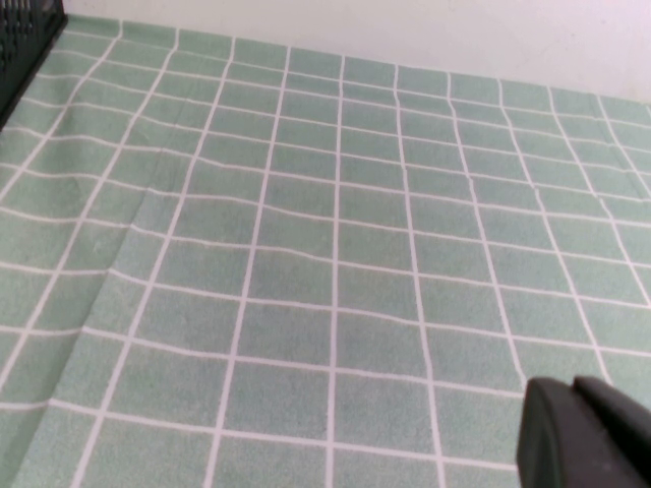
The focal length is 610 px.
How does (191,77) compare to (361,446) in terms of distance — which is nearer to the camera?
(361,446)

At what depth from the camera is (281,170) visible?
1.514 ft

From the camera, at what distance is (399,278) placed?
0.395m

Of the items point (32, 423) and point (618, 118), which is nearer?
point (32, 423)

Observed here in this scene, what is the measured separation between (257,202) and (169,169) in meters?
0.069

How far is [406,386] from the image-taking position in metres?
0.332

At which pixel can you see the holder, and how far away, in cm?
[26,42], 50.0 cm

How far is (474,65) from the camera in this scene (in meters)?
0.649

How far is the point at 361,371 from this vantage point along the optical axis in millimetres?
334

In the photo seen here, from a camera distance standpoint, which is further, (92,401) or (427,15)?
(427,15)

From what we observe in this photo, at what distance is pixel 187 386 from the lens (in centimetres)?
30.8

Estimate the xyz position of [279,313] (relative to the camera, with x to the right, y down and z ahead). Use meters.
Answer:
(-0.022, 0.036, 0.355)

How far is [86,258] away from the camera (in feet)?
1.179

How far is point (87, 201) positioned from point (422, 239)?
224 mm

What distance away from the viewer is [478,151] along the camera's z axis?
1.746 ft

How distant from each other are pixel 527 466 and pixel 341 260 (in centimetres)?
29.0

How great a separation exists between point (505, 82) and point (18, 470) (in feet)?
1.867

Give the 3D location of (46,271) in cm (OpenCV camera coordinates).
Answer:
(-15.2, 1.2, 34.6)
